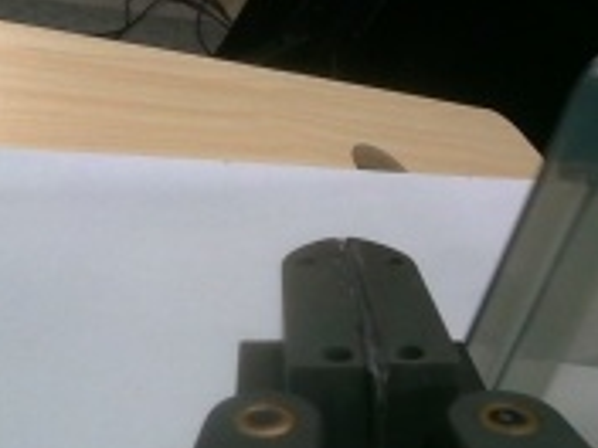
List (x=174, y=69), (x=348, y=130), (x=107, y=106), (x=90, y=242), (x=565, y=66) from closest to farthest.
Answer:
(x=90, y=242), (x=107, y=106), (x=174, y=69), (x=348, y=130), (x=565, y=66)

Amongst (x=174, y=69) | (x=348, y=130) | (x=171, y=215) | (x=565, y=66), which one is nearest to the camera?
(x=171, y=215)

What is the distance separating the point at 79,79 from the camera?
332mm

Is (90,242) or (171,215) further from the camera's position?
(171,215)

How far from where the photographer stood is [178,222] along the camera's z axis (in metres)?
0.268

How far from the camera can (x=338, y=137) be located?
446 mm

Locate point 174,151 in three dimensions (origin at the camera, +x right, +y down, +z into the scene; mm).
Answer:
(-57, -33, 340)

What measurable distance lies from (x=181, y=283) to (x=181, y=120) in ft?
0.441

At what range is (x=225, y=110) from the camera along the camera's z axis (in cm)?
39.2

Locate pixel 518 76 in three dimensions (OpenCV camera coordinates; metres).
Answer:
(0.345, -0.232, 1.189)

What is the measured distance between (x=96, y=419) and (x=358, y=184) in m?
0.210

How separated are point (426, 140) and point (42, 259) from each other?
35.2 cm

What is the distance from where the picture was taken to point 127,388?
20.5cm

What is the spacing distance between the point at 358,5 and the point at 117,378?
1283 millimetres

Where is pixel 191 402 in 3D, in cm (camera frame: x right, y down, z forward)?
(-3.2, 5.3, 21.5)

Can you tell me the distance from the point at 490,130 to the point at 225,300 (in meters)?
0.419

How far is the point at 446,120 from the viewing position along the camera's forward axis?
0.575 meters

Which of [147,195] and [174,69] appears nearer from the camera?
[147,195]

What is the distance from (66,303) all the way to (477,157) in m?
0.403

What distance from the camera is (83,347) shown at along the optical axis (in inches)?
8.10

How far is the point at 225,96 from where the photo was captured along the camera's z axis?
401 mm

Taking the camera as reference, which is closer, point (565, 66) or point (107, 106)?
point (107, 106)

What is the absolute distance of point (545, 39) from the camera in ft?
3.785
